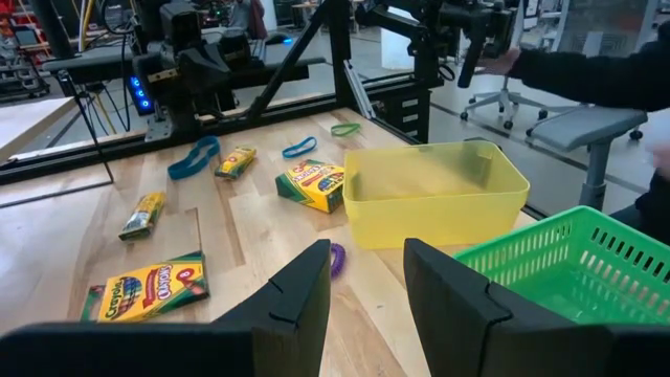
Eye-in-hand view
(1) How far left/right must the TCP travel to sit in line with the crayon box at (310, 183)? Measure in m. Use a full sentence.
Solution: Lining my fingers up with the crayon box at (310, 183) takes a sideways move of 0.049 metres to the left.
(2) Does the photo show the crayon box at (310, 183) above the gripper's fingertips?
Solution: Yes.
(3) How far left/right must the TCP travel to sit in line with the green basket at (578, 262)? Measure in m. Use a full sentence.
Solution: Lining my fingers up with the green basket takes a sideways move of 0.215 metres to the right.
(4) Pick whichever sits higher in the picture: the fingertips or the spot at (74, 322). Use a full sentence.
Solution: The fingertips are higher in the picture.
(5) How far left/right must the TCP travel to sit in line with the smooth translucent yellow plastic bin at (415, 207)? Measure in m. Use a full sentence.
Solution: Lining my fingers up with the smooth translucent yellow plastic bin takes a sideways move of 0.065 metres to the right.
